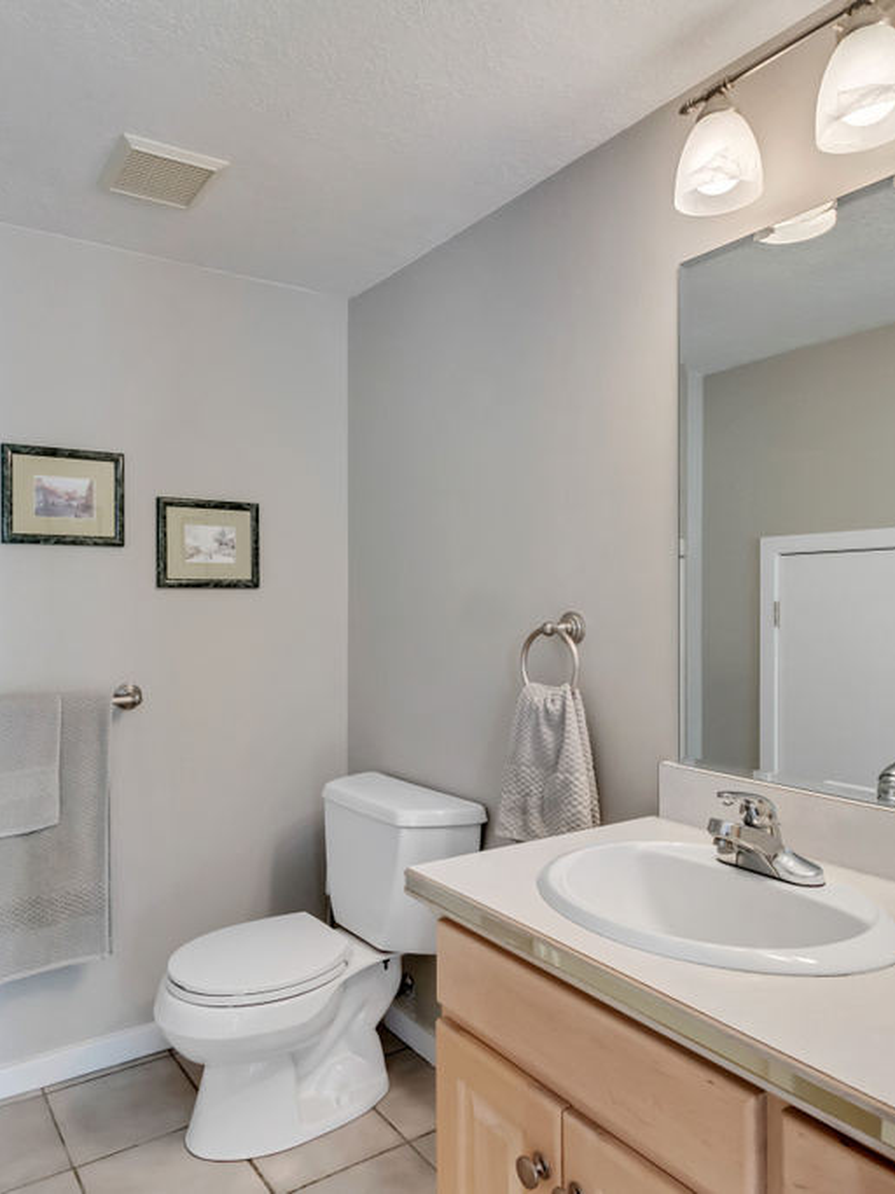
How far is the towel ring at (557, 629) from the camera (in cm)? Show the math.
Edge pixels: (574, 611), (574, 688)
True span ~ 17.1 cm
Span in the image = 688 - 611 = 77 px
Focal length ~ 840 px
Distance from the camera = focal length * true span / span in the image = 840 * 17.1 / 77 = 186.5 cm
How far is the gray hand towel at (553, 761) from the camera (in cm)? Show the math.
Edge pixels: (538, 682), (538, 839)
True span ~ 34.0 cm
Span in the image = 839 - 682 = 157 px
Distance from the camera = focal length * true span / span in the image = 840 * 34.0 / 157 = 181.9 cm
